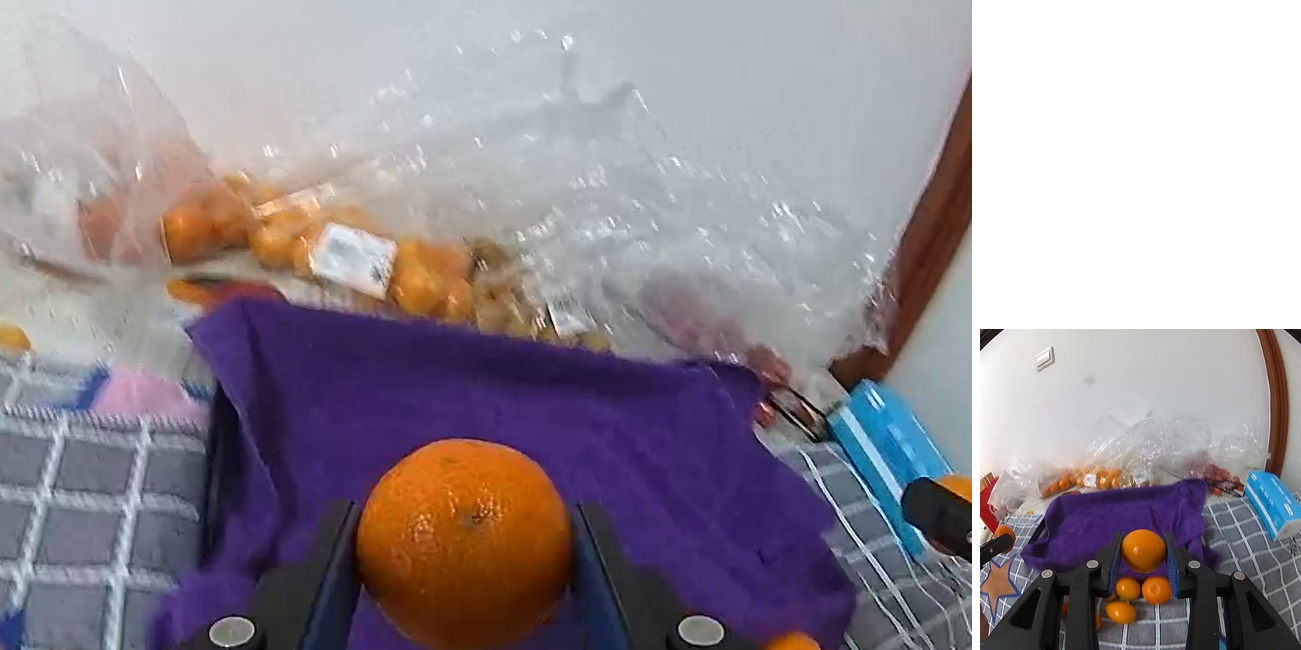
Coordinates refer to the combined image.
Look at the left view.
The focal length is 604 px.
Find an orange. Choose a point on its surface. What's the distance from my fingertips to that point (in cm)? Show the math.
Where the fingertips would meet: at (462, 521), depth ≈ 13.1 cm
Orange: at (464, 544), depth ≈ 9.9 cm
Forward = object depth - fingertip depth = 9.9 - 13.1 = -3.2 cm
Right of the fingertips ≈ 0.0 cm
Down from the fingertips ≈ -0.4 cm
Total distance = √(forward² + right² + down²) = √((-3.2)² + 0.0² + (-0.4)²) = 3.2 cm
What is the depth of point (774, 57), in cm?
46.0
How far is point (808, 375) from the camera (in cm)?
53.9
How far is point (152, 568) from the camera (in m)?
0.199
